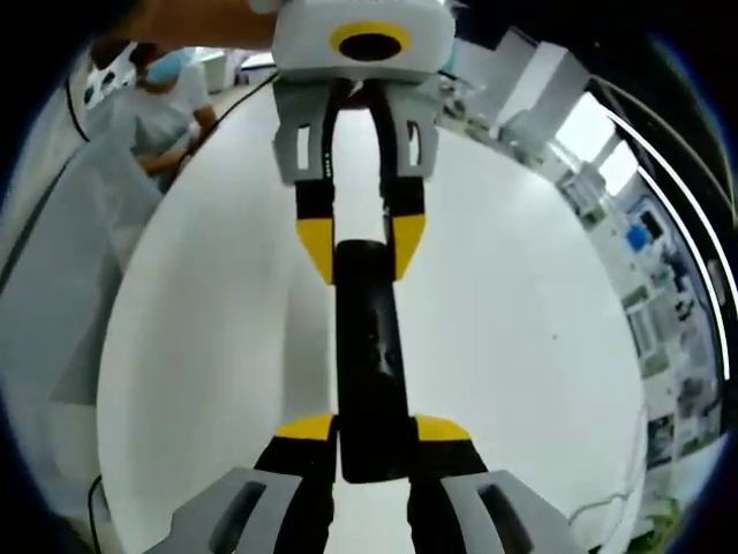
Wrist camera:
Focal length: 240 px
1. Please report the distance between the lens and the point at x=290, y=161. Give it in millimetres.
116 mm
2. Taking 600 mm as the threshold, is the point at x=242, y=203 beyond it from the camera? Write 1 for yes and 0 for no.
0
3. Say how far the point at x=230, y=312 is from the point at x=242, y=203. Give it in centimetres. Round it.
15 cm
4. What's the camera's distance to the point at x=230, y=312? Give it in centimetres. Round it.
21 cm
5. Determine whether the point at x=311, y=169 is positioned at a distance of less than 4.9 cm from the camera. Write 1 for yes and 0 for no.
0
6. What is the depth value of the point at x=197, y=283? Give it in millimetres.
210 mm
